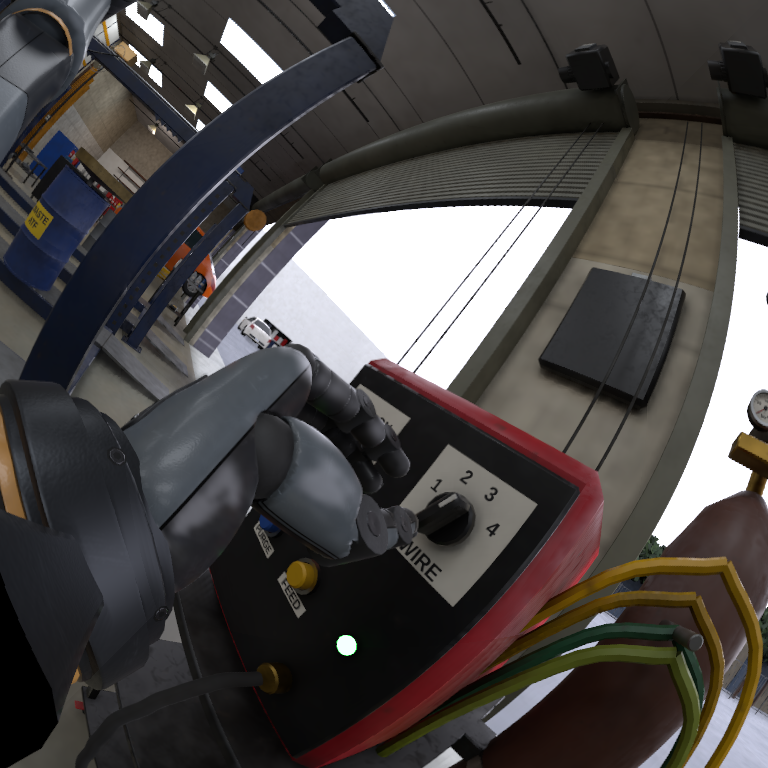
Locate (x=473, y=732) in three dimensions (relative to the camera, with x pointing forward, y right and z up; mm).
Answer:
(314, 143, -558)

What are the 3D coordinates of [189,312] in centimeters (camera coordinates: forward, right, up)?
(890.4, -593.6, 218.2)

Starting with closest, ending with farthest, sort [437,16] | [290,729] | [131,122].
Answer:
[290,729], [437,16], [131,122]

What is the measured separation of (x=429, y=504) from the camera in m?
0.232

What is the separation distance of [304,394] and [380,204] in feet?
11.986

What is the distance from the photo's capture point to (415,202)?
268.8cm

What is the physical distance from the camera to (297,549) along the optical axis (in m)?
0.291

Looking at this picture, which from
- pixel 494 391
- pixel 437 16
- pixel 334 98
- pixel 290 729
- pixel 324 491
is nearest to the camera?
pixel 324 491

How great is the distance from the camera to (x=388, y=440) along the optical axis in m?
0.174

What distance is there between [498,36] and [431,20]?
2.868 feet

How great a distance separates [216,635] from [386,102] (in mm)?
6059

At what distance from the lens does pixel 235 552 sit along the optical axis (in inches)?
13.30

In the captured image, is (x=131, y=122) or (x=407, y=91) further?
(x=131, y=122)

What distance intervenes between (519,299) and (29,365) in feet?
5.850

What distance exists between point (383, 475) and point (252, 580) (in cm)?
19.3

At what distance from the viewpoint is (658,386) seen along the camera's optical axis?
918mm

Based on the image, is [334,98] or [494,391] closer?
[494,391]

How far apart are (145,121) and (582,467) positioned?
20851 millimetres

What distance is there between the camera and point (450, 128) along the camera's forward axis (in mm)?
2910

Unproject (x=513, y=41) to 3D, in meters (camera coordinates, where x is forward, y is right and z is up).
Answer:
(2.033, 1.383, 3.657)

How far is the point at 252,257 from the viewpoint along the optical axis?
5.501 m

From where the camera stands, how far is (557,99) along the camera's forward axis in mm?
1862

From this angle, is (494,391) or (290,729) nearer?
(290,729)
